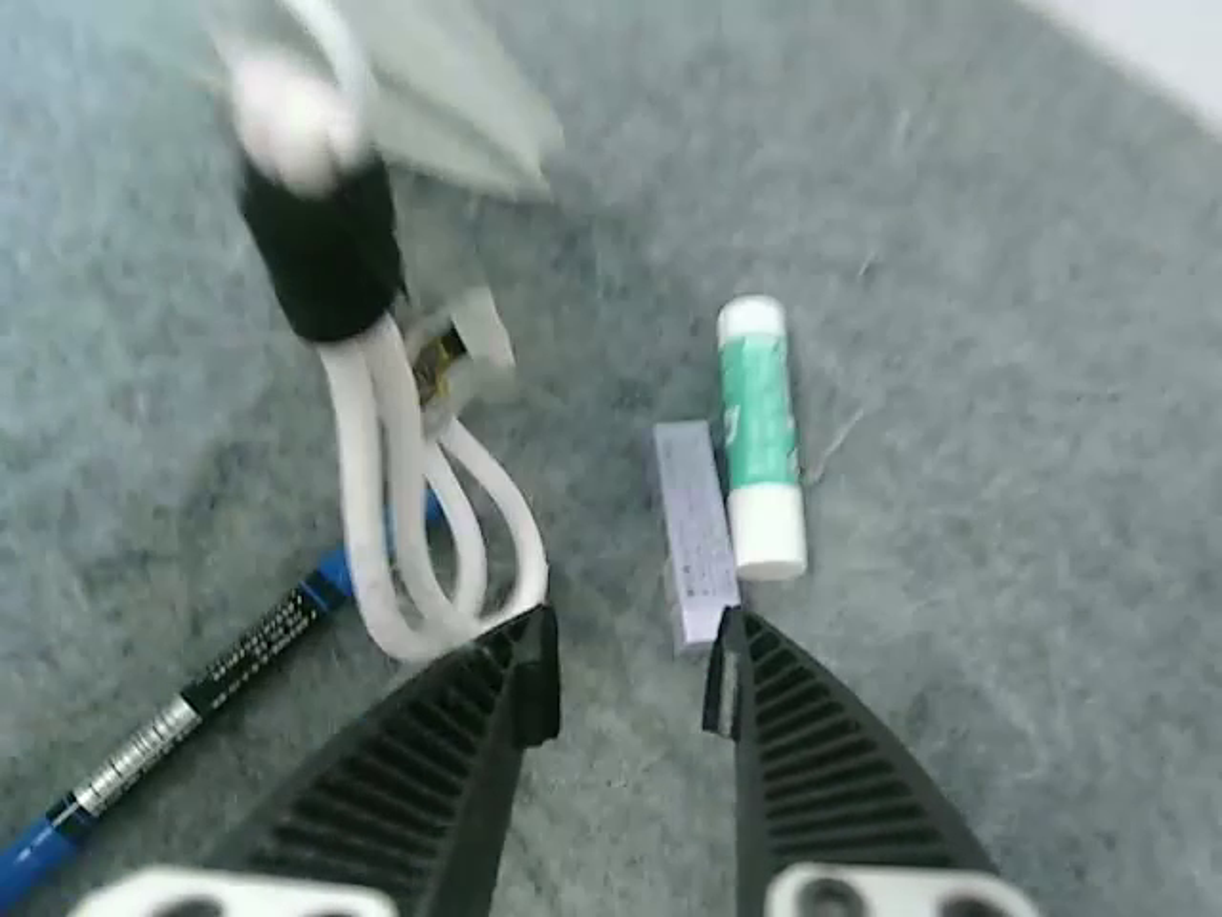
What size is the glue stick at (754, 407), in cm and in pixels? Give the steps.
Real size ≈ 8.0 cm
Endpoints: (744, 297), (772, 580)
Apparent size = √((772 − 744)² + (580 − 297)²) = 284 px
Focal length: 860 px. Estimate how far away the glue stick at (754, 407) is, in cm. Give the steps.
Depth = focal length × real size ÷ apparent size = 860 × 8.0 ÷ 284 = 24.2 cm
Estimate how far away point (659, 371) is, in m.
0.247
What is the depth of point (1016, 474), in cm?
24.9
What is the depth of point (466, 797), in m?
0.090
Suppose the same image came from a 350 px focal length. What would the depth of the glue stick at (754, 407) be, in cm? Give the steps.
Depth = focal length × real size ÷ apparent size = 350 × 8.0 ÷ 284 = 9.9 cm
